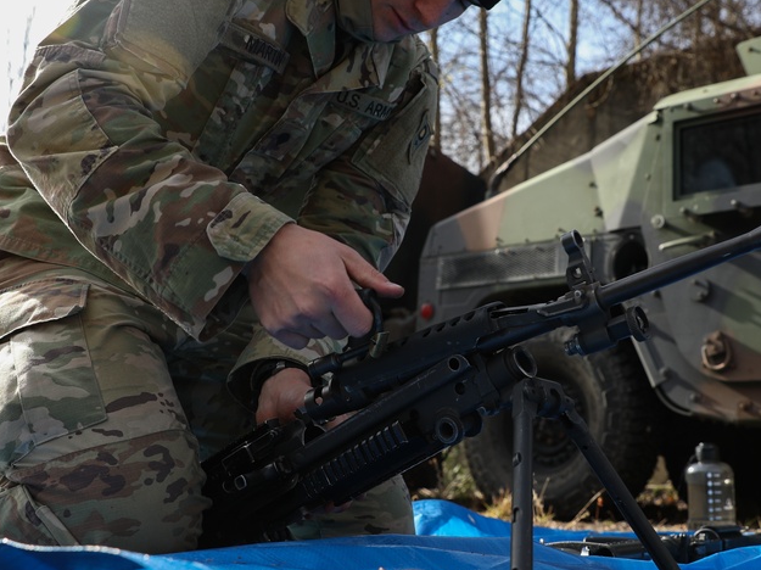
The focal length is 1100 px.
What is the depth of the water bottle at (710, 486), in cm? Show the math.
Endpoints: (707, 443), (712, 528)
Physical size: about 32.0 cm
Size in pixels = sqrt((712 - 707)^2 + (528 - 443)^2) = 85 px
Distance = focal length * physical size / size in pixels = 1100 * 32.0 / 85 = 414.1 cm
